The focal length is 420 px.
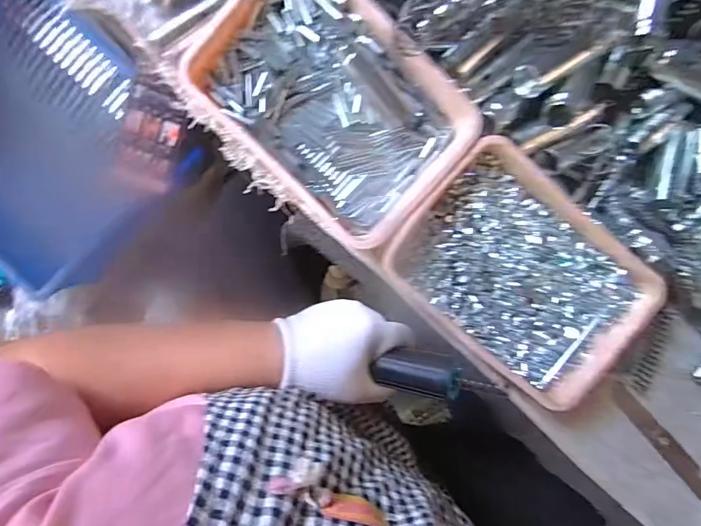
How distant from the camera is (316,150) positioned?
1.147 ft

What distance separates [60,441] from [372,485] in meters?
0.18

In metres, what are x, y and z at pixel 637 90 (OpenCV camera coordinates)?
(0.225, -0.135, 0.364)

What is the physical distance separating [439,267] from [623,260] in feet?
0.49

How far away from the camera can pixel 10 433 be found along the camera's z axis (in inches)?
7.31

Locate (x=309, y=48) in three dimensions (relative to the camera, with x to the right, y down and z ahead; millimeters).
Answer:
(-33, -165, 332)

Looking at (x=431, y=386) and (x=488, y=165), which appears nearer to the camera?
(x=431, y=386)

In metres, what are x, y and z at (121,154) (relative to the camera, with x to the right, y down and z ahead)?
(-0.275, -0.129, 0.486)

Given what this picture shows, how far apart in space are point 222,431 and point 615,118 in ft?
1.28

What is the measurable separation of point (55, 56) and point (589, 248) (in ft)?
2.31

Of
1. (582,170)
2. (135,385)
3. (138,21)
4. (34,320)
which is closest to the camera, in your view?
(135,385)

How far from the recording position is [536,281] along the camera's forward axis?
370mm

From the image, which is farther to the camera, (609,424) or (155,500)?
(609,424)

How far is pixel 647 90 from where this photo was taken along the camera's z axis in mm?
362

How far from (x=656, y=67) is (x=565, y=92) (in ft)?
0.26

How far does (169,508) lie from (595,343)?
348 millimetres

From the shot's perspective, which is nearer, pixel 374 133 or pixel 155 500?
pixel 155 500

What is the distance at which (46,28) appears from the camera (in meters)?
0.56

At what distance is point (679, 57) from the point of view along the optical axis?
33.6 cm

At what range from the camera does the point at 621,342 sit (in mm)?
359

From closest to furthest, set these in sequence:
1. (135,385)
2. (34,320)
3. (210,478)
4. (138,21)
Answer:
(210,478) → (135,385) → (138,21) → (34,320)

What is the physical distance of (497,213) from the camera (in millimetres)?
364

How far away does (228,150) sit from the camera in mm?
353
